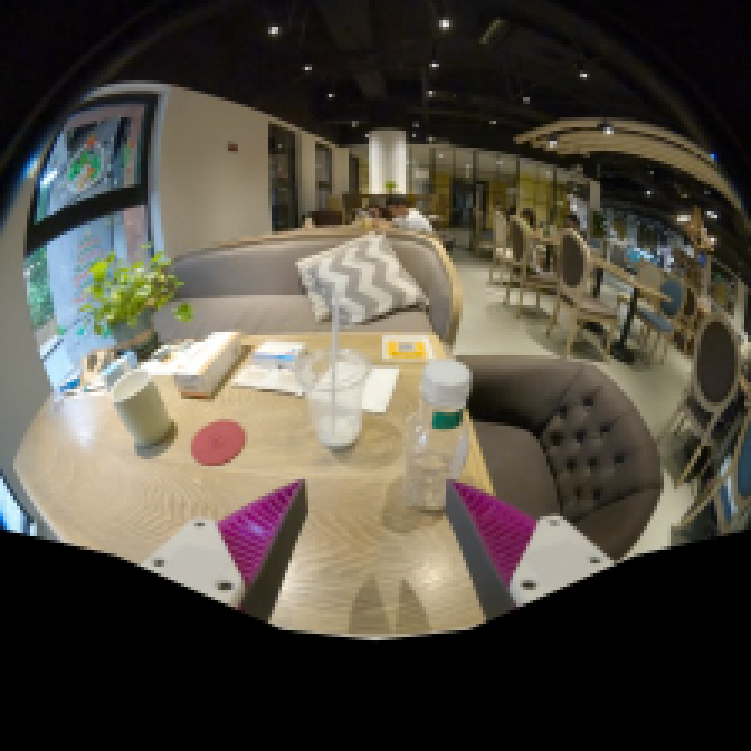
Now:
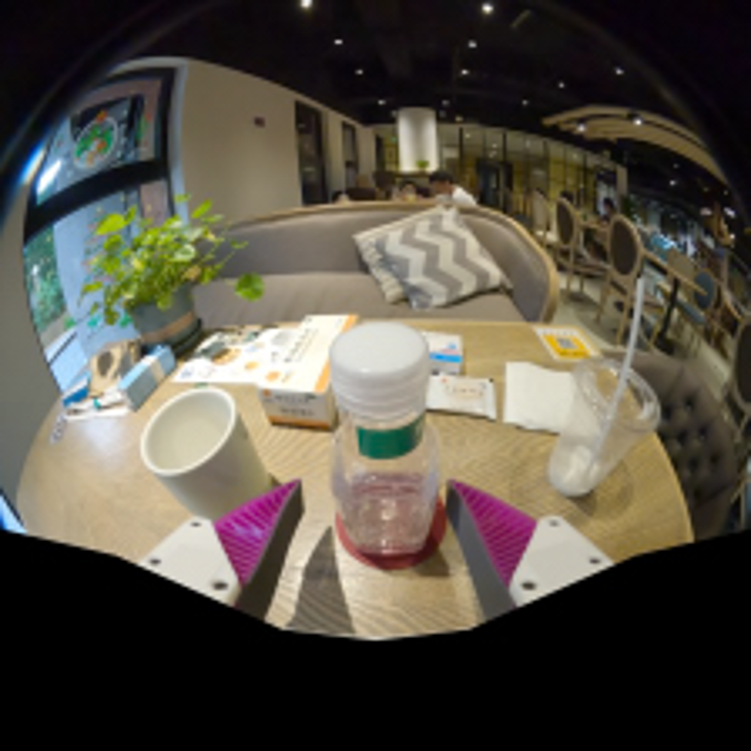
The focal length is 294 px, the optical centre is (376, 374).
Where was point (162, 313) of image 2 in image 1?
[131, 329]
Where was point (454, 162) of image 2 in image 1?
[425, 182]
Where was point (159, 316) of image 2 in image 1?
[129, 331]
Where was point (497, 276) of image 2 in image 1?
[414, 295]
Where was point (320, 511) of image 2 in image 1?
[188, 436]
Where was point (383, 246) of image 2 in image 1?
[316, 272]
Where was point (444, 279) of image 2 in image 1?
[362, 300]
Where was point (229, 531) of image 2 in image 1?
on the gripper
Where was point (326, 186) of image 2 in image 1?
[298, 207]
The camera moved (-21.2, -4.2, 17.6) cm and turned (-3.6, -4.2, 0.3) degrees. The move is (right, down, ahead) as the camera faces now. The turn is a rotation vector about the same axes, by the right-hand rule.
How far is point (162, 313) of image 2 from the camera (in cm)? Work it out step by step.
In image 1: (131, 329)
Lens distortion: too large to triangulate
Depth by eye ≈ 38.0 cm
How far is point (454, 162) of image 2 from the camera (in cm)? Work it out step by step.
In image 1: (425, 182)
Lens distortion: too large to triangulate
Depth by eye ≈ 449.5 cm
